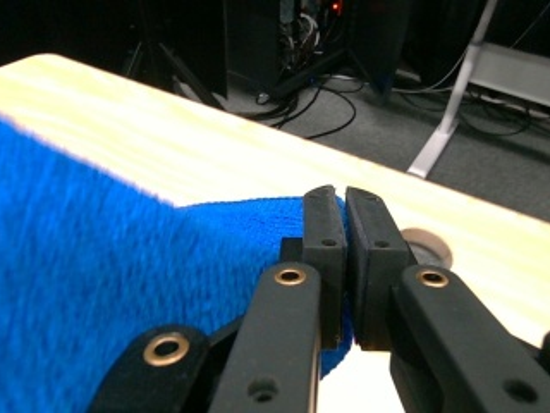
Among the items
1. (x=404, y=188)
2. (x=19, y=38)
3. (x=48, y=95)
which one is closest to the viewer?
(x=404, y=188)

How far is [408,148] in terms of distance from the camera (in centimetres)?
144.3

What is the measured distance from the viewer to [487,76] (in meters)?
1.297

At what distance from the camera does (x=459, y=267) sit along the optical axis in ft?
0.887

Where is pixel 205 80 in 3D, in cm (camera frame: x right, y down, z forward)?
(-27.5, -50.8, 152.8)

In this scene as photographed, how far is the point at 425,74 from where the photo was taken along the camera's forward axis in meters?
1.775

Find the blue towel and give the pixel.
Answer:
(74,250)

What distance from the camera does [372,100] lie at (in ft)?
5.619

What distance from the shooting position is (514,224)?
11.81 inches

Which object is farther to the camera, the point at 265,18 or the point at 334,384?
the point at 265,18

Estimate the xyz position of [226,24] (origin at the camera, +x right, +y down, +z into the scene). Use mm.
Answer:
(-186, -700, 1458)

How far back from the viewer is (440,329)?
56 millimetres

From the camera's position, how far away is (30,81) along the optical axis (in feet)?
1.567

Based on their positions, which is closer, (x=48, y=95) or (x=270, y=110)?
(x=48, y=95)

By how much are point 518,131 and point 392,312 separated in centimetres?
183.0

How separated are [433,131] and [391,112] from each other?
0.215m

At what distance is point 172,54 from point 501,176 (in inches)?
50.99

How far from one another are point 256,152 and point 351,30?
65.56 inches
